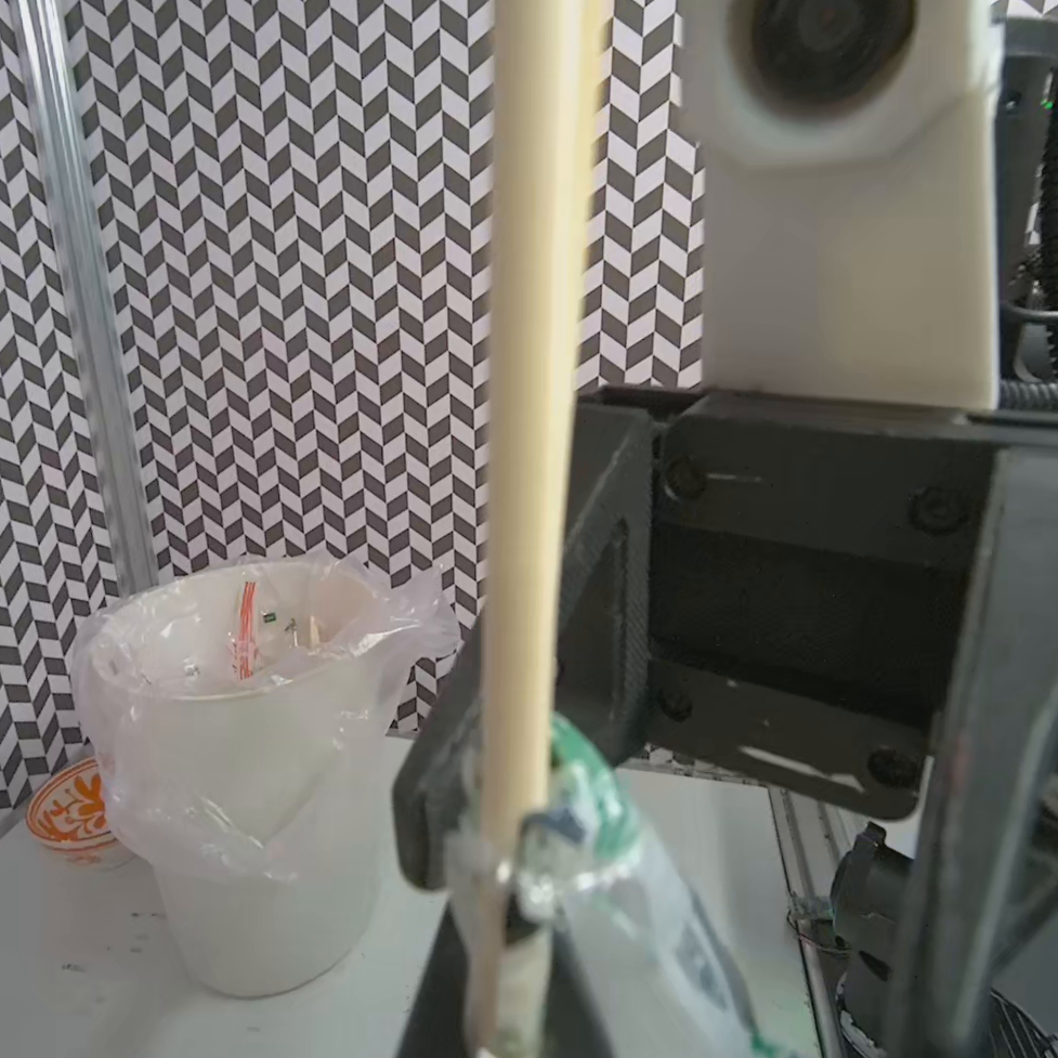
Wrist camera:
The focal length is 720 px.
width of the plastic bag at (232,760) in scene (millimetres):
188
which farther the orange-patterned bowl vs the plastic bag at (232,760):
orange-patterned bowl
